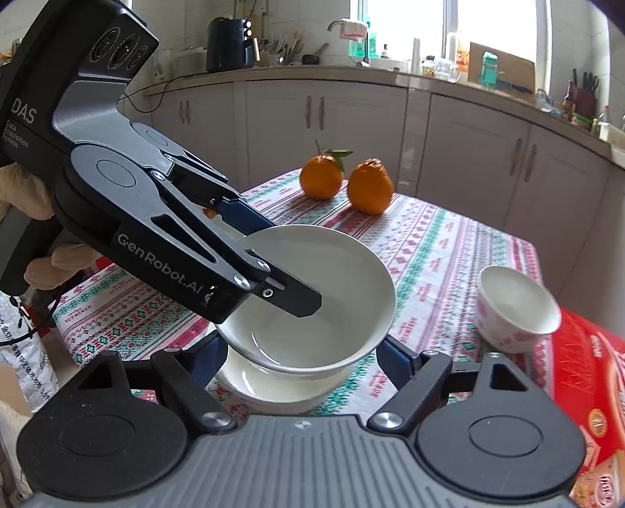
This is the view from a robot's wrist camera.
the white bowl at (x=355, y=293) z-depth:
0.176 metres
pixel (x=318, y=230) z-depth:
0.184 metres
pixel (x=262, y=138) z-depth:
1.269 metres
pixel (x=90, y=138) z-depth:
0.085 metres
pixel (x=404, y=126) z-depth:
0.932 metres
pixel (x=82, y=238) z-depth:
0.074 metres
